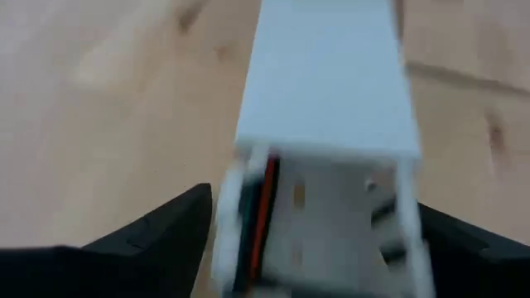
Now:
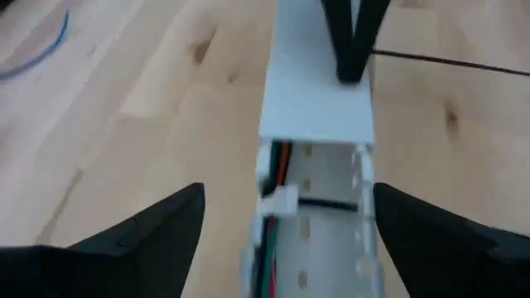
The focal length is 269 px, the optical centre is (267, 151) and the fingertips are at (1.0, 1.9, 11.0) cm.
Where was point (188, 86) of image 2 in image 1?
[164, 56]
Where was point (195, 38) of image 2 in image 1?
[180, 2]
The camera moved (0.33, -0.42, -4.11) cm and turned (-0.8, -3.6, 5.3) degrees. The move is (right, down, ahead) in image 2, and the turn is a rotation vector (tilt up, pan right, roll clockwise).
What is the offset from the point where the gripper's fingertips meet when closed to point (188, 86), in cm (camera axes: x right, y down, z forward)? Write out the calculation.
In image 1: (164, 56)
Lens distortion: small
With the camera's turn undone = (164, 56) rotated by (0.8, 3.6, -5.3) degrees = (174, 63)
Shift in y = 63 - 86 = -23 px
Pixels from centre = 63 - 151 = -88 px
Depth = (focal length * move down - pixels from centre * move ahead) / shift = (269 * (-0.42) - (-88) * (-4.11)) / (-23) = (-112.98 - 361.68) / (-23) = -474.66 / (-23) = 20.6 cm
Right of the camera = (x - centre x) * depth / focal length = (188 - 267) * 20.6 / 269 = -6.0 cm
Down from the camera = (y - centre y) * depth / focal length = (86 - 151) * 20.6 / 269 = -5.0 cm
Offset = (right, down, depth) - fingertips = (-6.0, -5.0, 20.6) - (1.0, 1.9, 11.0) = (-7.0, -6.9, 9.6) cm
Is that point where the fingertips would close? no
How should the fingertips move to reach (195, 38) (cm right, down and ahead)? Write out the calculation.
In image 1: (180, 2)
Lens distortion: small
With the camera's turn undone = (180, 2) rotated by (0.8, 3.6, -5.3) degrees = (184, 8)
Shift in y = 8 - 38 = -30 px
Pixels from centre = 8 - 151 = -143 px
Depth = (focal length * move down - pixels from centre * move ahead) / shift = (269 * (-0.42) - (-143) * (-4.11)) / (-30) = (-112.98 - 587.73) / (-30) = -700.71 / (-30) = 23.4 cm
Right of the camera ~ -6.3 cm
Down from the camera ~ -10.0 cm
Offset = (right, down, depth) - fingertips = (-6.3, -10.0, 23.4) - (1.0, 1.9, 11.0) = (-7.3, -11.9, 12.4) cm
Is that point where the fingertips would close? no
